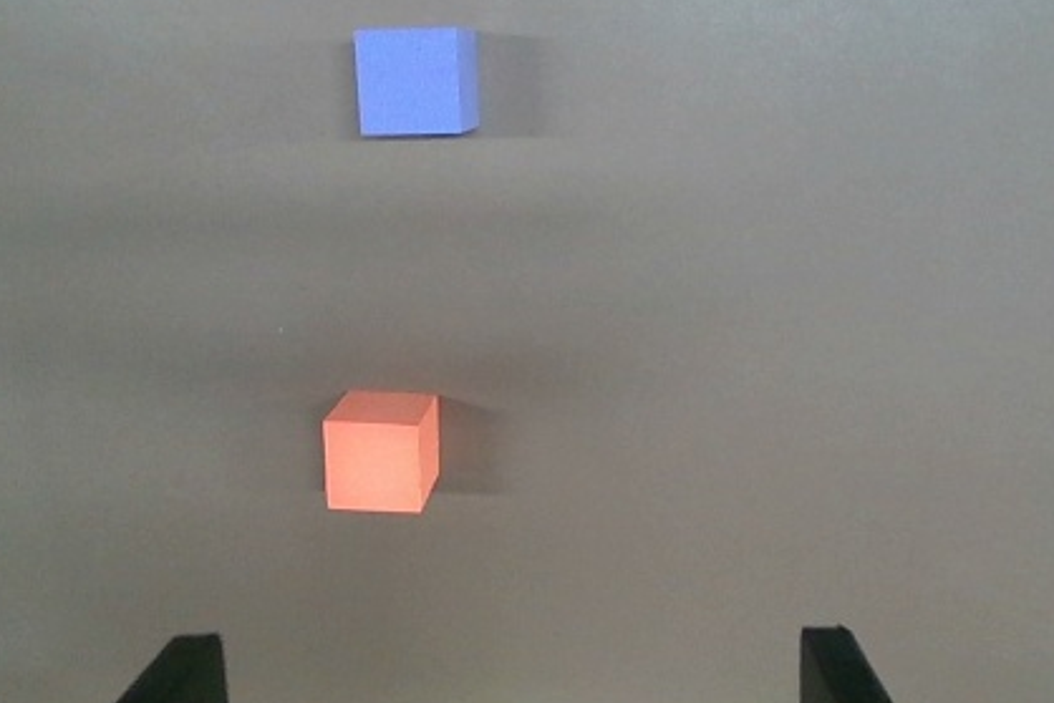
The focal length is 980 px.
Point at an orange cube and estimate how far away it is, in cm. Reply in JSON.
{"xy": [376, 452], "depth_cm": 61.6}
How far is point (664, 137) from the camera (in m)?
0.612
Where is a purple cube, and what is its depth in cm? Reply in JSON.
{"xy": [414, 84], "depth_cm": 55.8}
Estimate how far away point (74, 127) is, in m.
0.639
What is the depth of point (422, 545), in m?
0.695
